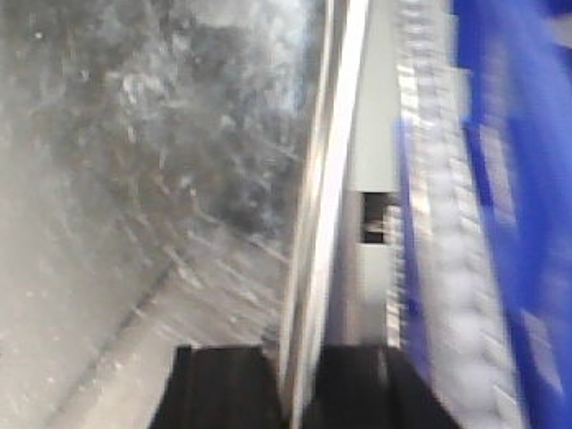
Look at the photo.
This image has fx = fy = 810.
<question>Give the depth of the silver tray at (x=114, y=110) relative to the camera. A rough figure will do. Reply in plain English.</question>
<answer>Relative to the camera, the silver tray at (x=114, y=110) sits at a depth of 0.21 m.</answer>
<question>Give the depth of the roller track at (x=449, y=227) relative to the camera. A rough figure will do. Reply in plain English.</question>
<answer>Relative to the camera, the roller track at (x=449, y=227) sits at a depth of 0.55 m.</answer>
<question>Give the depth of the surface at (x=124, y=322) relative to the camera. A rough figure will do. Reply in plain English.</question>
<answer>Relative to the camera, the surface at (x=124, y=322) sits at a depth of 0.19 m.</answer>
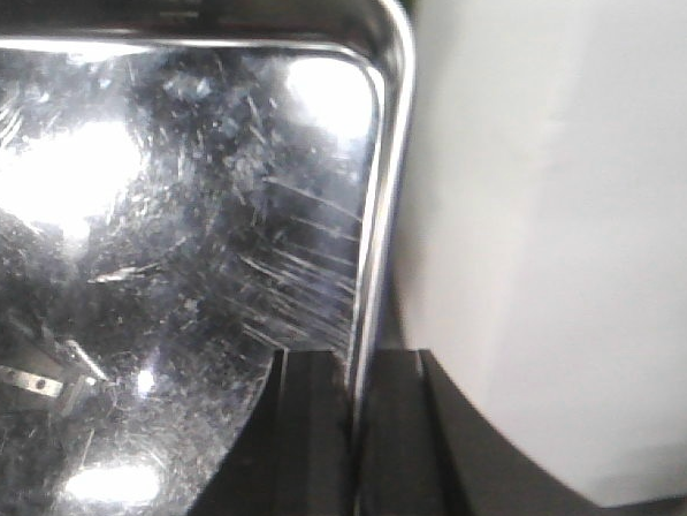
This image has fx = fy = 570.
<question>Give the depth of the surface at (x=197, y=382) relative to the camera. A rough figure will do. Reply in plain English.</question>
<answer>Relative to the camera, the surface at (x=197, y=382) sits at a depth of 0.17 m.</answer>
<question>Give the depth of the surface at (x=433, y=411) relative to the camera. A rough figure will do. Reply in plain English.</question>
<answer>Relative to the camera, the surface at (x=433, y=411) sits at a depth of 0.09 m.</answer>
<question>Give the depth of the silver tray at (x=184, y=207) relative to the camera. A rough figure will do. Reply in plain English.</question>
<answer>Relative to the camera, the silver tray at (x=184, y=207) sits at a depth of 0.16 m.</answer>
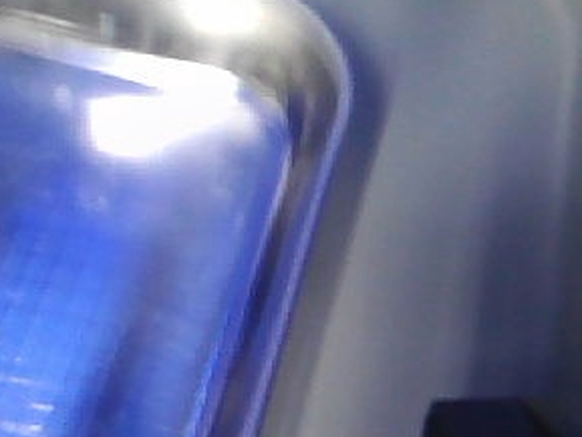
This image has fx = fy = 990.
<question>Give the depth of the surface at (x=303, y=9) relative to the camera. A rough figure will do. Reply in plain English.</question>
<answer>Relative to the camera, the surface at (x=303, y=9) sits at a depth of 0.21 m.</answer>
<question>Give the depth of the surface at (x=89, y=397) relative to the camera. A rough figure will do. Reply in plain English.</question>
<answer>Relative to the camera, the surface at (x=89, y=397) sits at a depth of 0.21 m.</answer>
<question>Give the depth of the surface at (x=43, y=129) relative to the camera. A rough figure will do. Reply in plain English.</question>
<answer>Relative to the camera, the surface at (x=43, y=129) sits at a depth of 0.22 m.</answer>
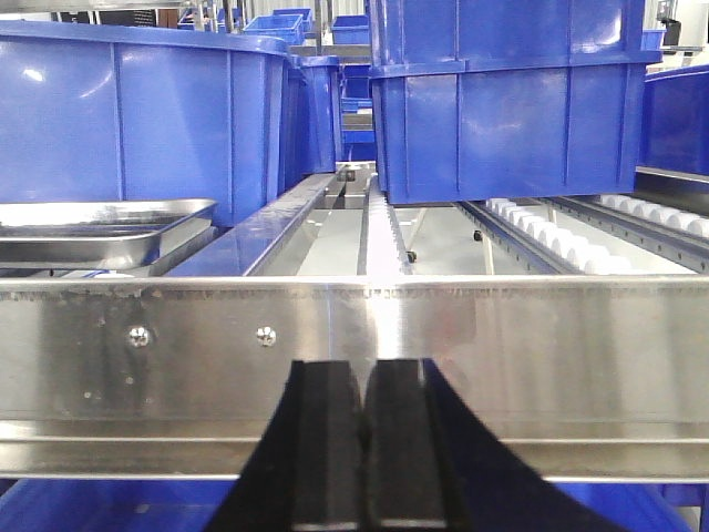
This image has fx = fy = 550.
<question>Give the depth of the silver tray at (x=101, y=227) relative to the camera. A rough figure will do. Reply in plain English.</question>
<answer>Relative to the camera, the silver tray at (x=101, y=227) sits at a depth of 0.48 m.</answer>
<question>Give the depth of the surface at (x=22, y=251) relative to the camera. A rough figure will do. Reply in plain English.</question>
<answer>Relative to the camera, the surface at (x=22, y=251) sits at a depth of 0.36 m.</answer>
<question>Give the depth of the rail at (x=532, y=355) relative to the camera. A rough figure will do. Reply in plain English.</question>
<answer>Relative to the camera, the rail at (x=532, y=355) sits at a depth of 0.24 m.</answer>
